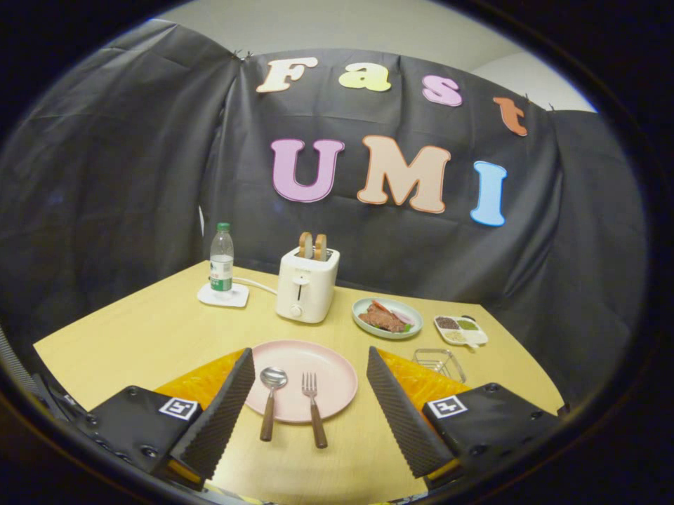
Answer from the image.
Query: Checking: how far is the table seen at (143, 337) from my camera right now?
Result: The table seen at (143, 337) sits about 31.3 centimeters away.
Query: Are the camera and the spot at (402, 224) separated by more than 40 centimeters? Reply YES or NO.
Result: YES.
Query: Length of the straight line joining the spot at (402, 224) and the table seen at (143, 337)?
Result: I get 91.8 centimeters.
